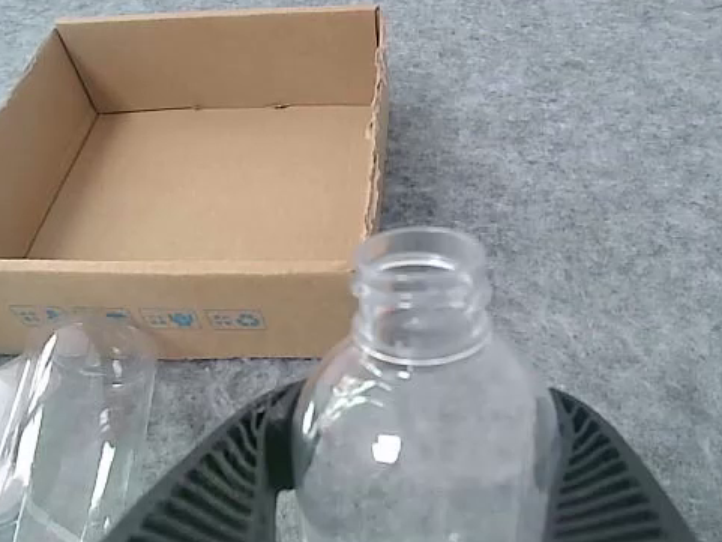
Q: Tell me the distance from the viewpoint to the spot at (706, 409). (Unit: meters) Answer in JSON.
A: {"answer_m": 0.247}
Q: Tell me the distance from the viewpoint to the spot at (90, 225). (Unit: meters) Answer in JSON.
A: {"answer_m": 0.347}
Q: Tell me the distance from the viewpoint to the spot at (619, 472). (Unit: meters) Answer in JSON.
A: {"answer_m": 0.103}
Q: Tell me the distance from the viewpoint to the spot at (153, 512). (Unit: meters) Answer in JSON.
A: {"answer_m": 0.098}
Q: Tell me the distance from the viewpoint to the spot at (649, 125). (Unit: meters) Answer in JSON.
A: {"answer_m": 0.343}
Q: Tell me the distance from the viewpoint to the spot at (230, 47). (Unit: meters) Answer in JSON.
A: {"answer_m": 0.366}
